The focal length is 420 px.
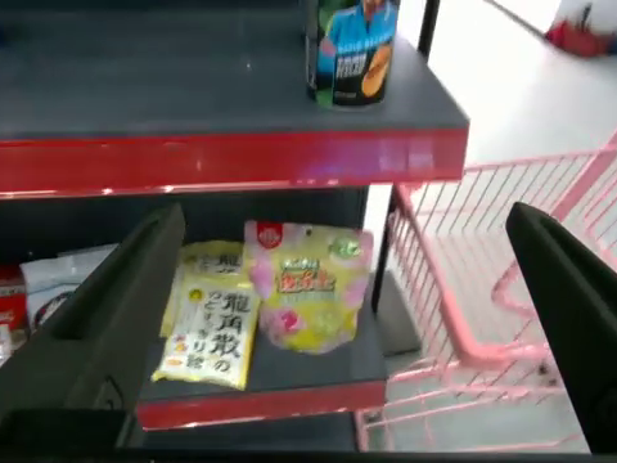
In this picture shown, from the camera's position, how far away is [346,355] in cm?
66.7

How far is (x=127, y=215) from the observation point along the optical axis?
2.460 ft

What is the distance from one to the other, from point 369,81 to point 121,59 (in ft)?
0.783

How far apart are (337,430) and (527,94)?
2.532 metres

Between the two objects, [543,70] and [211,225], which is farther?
[543,70]

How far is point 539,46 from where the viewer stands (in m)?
3.127

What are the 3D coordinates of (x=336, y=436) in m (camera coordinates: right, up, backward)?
(0.063, -0.475, -0.974)

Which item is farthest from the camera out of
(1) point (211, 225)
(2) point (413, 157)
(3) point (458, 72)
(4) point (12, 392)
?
(3) point (458, 72)

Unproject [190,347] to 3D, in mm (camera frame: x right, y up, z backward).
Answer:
(-176, -174, -629)

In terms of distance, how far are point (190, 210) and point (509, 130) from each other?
2218mm

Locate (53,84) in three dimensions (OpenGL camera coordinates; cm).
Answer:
(-21.0, 12.1, -34.5)

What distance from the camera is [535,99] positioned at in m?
2.628

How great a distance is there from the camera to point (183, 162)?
0.293m

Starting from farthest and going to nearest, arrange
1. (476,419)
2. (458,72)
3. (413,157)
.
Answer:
(458,72), (476,419), (413,157)

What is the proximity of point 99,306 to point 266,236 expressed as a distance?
0.480 meters

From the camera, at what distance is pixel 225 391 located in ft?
1.982

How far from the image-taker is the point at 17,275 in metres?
0.714

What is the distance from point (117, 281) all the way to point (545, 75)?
338.2 cm

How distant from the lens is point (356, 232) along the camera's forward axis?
56.7 centimetres

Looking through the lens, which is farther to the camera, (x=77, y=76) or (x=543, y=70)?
(x=543, y=70)

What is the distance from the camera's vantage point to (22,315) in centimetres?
63.8

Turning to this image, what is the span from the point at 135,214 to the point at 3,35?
14.25 inches

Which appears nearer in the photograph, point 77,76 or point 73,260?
point 77,76
